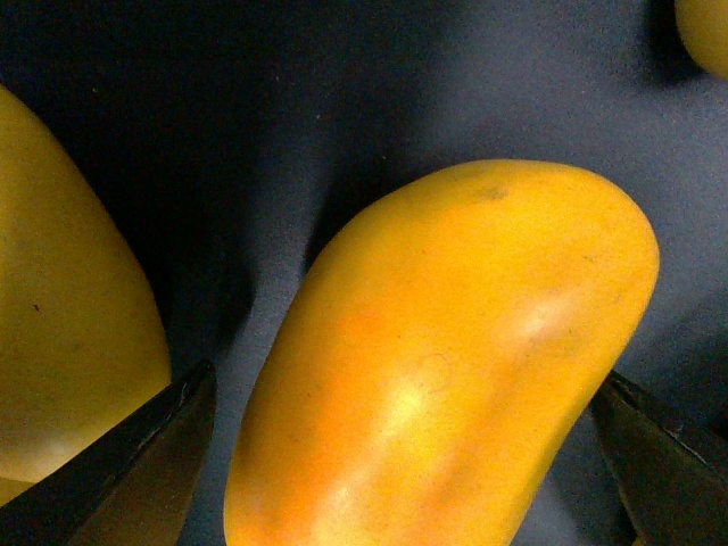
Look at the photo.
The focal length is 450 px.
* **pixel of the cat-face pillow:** no cat-face pillow in this image
* **the mango located at (455, 364) distance to camera:** 6.8 centimeters
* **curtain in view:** no
